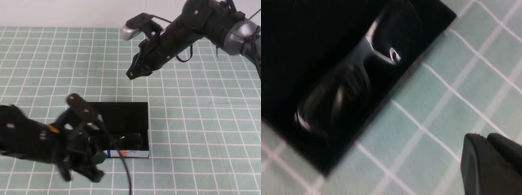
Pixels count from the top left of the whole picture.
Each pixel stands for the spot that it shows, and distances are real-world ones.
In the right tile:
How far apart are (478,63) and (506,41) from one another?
0.038 m

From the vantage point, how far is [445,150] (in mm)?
195

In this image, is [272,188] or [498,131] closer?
[272,188]

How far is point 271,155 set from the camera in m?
0.178

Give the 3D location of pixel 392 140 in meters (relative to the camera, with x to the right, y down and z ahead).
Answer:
(0.002, 0.030, 0.192)

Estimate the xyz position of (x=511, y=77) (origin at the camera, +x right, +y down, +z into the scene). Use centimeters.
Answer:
(10.7, -2.1, 22.0)

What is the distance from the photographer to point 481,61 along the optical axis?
0.220m

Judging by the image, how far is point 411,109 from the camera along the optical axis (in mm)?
200

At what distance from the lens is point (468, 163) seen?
86 mm

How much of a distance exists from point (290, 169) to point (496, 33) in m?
0.208

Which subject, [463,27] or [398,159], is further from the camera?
[463,27]

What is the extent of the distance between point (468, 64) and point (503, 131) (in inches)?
2.52

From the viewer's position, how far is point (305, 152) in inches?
7.10

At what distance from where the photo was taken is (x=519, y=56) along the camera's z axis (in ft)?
0.741

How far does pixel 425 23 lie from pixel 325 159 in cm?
13.9

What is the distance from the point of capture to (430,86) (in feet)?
0.680

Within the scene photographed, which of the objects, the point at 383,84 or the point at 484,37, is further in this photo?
the point at 484,37
